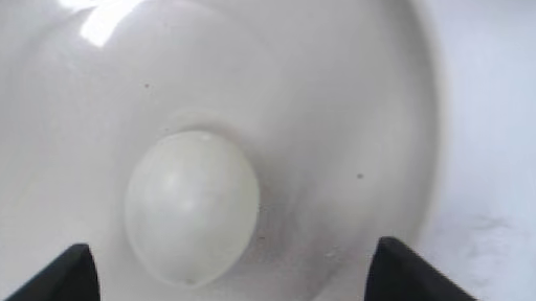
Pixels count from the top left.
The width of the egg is fifty-eight millimetres.
